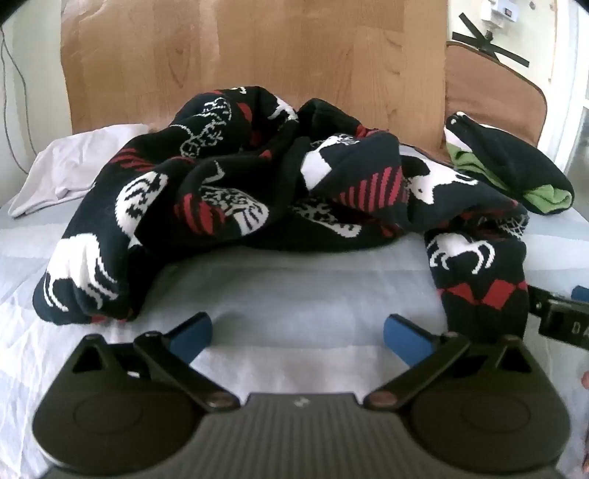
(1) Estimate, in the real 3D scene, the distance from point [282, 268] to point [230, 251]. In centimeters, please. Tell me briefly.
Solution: Around 3.8 cm.
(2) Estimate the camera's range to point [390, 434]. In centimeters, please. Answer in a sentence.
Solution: Point [390, 434] sits about 4.6 cm away.
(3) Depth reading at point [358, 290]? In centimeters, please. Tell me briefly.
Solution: Around 16.1 cm.
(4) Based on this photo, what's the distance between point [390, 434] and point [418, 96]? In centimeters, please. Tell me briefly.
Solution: Roughly 62.2 cm in a straight line.
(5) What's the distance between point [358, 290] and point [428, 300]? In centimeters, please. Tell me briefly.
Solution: Around 4.6 cm.
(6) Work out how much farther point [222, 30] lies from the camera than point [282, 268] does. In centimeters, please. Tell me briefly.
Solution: 20.8 cm more distance.
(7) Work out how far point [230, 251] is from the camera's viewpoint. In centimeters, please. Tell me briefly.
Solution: Close to 18.0 cm.
